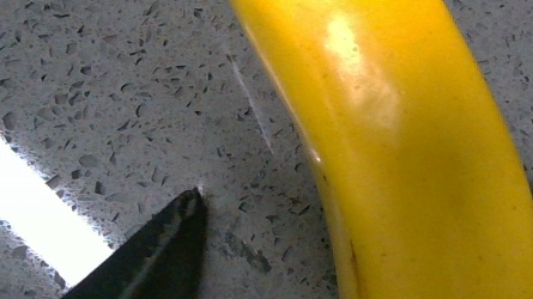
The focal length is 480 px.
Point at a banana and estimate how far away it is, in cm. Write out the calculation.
Position in the image: (386, 102)
Edges: (293, 118), (475, 60)
Size in pixels = √((475 - 293)² + (118 - 60)²) = 191 px
Actual size ≈ 3.3 cm
Distance from the camera = focal length · actual size / size in pixels = 480 · 3.3 / 191 = 8.3 cm
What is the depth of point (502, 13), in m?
0.134
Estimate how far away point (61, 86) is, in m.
0.105
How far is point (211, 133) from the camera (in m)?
0.110
